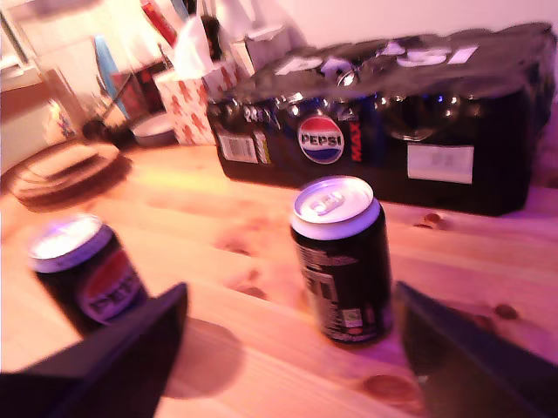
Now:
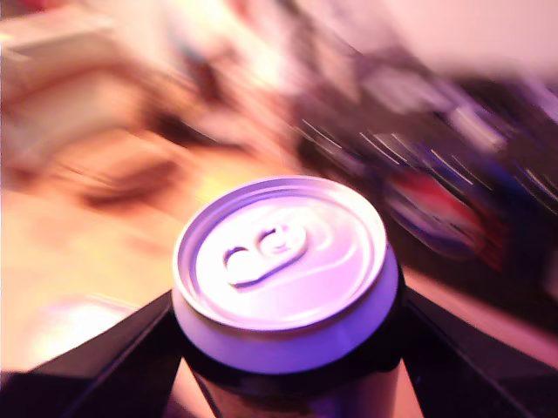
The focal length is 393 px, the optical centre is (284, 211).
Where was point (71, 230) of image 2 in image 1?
[16, 228]
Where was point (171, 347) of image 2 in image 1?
on the gripper
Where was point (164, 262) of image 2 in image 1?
hidden
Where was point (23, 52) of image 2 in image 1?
out of view
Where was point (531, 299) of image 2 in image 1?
[387, 175]
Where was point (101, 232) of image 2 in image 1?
[46, 223]
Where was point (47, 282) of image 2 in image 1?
[5, 267]
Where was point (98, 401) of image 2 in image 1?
on the gripper
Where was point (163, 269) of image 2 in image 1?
hidden
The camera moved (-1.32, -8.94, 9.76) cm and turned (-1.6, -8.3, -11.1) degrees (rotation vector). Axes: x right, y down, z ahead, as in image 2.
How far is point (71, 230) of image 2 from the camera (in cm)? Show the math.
Same point in image 1: (16, 228)
Lens distortion: small
With the camera's turn undone = (16, 228) rotated by (1.6, 8.3, 11.1) degrees = (94, 174)
Disparity in y = 174 - 230 = -56 px
Pixels from centre = 174 - 211 = -37 px
Depth = (focal length * move down - pixels from centre * move ahead) / disparity = (393 * (-8.94) - (-37) * 9.76) / (-56) = (-3513.42 - (-361.12)) / (-56) = -3152.3 / (-56) = 56.3 cm
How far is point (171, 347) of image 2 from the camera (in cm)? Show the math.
Same point in image 1: it moves with the camera, so can't triangulate
Depth ≈ 10.8 cm
